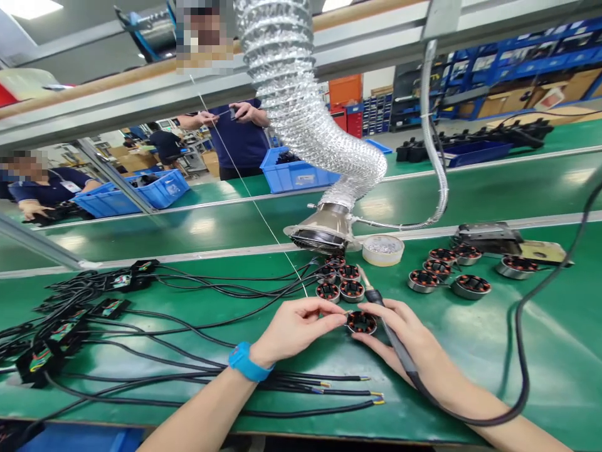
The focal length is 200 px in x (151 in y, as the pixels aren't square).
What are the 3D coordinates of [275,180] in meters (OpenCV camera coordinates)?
(-0.117, -0.270, 0.862)

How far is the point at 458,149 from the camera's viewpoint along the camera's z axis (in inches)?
35.55

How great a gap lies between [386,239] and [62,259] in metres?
1.039

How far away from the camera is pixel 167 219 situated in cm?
100.1

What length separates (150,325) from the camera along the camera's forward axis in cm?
39.8

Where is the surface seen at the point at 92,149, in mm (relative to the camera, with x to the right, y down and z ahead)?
(-806, -390, 678)

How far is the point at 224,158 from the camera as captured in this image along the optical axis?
122.6 centimetres

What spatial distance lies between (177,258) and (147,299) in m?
0.176

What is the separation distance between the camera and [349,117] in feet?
11.733

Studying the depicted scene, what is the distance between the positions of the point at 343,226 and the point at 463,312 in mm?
280

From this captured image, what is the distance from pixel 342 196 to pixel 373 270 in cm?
23.0

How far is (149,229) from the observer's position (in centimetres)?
106.3

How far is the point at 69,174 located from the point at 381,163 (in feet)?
6.761

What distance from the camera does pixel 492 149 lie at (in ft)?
2.758

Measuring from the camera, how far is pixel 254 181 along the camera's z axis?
1.189 meters

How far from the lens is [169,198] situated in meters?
1.024

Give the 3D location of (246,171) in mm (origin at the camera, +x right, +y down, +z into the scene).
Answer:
(-331, -427, 1142)
